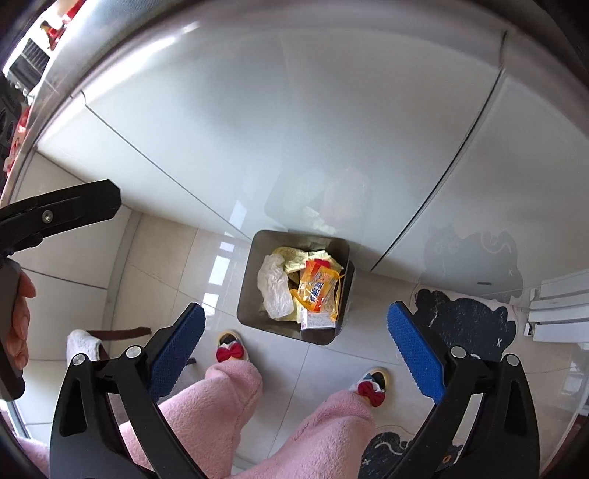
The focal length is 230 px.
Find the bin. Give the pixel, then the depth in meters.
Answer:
(250,295), 0.452 meters

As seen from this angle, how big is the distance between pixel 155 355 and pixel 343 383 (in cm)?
76.4

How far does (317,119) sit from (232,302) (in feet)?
2.551

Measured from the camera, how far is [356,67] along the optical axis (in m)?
0.088

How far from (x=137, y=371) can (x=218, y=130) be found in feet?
0.637

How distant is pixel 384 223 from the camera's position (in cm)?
28.6

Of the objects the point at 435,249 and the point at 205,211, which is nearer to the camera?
the point at 435,249

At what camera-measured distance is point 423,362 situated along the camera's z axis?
0.069 meters

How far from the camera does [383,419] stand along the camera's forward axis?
0.576 meters

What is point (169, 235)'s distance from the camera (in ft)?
3.128

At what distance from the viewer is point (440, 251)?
317mm

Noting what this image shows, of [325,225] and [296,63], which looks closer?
[296,63]

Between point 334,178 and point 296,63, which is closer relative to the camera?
point 296,63

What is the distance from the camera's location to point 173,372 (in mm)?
72

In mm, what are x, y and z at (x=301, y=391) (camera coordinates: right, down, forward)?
(26, 520, 669)

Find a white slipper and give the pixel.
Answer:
(83, 345)

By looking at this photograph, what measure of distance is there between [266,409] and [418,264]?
720mm

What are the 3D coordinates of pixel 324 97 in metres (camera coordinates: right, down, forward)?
(0.019, -0.088, 0.117)

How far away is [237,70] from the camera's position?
106 millimetres
